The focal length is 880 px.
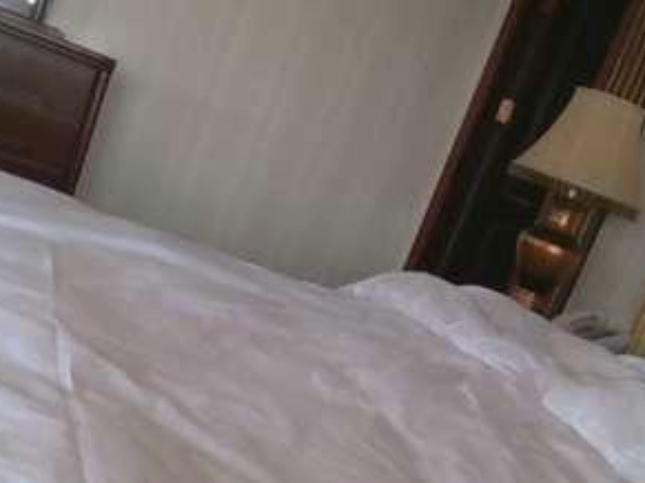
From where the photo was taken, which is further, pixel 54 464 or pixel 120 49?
pixel 120 49

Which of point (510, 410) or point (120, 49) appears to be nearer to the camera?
point (510, 410)

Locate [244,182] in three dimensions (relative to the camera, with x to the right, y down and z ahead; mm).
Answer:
(-321, -235, 3726)

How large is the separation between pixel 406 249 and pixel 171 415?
3337mm

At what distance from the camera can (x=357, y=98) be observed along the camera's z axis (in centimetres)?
381.8

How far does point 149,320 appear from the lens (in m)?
1.008

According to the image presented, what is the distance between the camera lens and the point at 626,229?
2841 millimetres

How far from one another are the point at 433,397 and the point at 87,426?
55.1 cm

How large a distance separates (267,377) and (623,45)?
2545mm

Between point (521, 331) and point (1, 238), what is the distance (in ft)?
3.498

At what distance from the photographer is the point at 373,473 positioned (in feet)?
2.643

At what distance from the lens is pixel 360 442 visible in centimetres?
87.6

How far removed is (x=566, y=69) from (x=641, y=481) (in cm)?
298.4

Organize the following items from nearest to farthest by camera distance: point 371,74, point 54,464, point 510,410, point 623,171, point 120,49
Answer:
point 54,464, point 510,410, point 623,171, point 120,49, point 371,74

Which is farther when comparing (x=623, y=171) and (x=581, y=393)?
(x=623, y=171)

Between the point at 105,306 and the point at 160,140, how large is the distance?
2.661m

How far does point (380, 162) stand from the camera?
3.918m

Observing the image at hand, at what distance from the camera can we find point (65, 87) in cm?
296.1

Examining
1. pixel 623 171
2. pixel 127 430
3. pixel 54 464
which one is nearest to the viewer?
pixel 54 464

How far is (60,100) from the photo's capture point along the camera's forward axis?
296.3cm

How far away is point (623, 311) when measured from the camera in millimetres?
2722

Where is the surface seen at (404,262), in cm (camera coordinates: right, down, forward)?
(38.1, 10.5, 405.9)

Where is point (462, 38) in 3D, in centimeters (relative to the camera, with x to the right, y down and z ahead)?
(61.0, -86.9, 391.8)
